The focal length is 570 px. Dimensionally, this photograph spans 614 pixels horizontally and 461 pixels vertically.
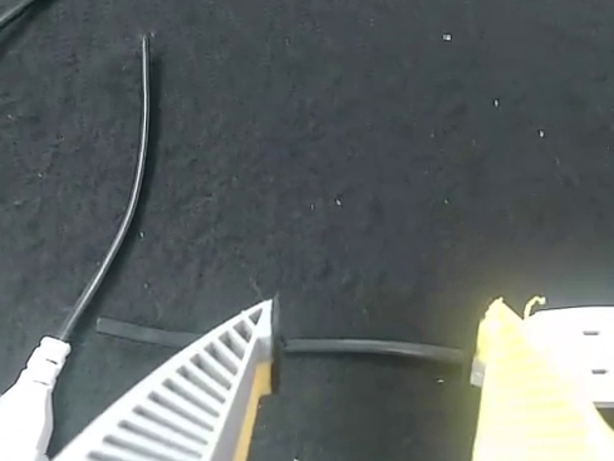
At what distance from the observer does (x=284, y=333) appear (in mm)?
193

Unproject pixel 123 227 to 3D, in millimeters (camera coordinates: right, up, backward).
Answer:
(-64, 1, -204)

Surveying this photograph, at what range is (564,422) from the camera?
0.086m

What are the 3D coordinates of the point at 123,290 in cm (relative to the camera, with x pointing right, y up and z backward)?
(-6.3, -2.1, -19.9)

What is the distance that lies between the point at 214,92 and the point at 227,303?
9.3cm

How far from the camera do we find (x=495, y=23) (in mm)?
259

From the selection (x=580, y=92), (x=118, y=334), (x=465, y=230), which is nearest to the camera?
(x=118, y=334)

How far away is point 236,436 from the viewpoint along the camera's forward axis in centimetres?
10.0

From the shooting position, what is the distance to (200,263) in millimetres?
204

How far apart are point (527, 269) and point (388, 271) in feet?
0.168

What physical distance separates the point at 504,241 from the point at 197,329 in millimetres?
115

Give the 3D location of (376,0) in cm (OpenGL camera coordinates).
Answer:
(3.2, 10.7, -26.4)

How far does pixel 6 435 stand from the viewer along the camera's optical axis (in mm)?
168

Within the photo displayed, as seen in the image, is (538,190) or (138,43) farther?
(138,43)

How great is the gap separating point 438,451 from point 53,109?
7.56 inches

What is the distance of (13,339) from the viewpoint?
0.191m

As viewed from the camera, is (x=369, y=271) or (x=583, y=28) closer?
(x=369, y=271)

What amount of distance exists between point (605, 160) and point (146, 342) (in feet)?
0.620

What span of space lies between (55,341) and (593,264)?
187mm

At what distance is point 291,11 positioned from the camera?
260 millimetres

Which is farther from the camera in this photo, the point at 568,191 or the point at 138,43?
the point at 138,43

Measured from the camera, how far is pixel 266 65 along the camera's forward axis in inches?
9.66

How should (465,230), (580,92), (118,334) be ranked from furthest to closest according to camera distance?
(580,92), (465,230), (118,334)
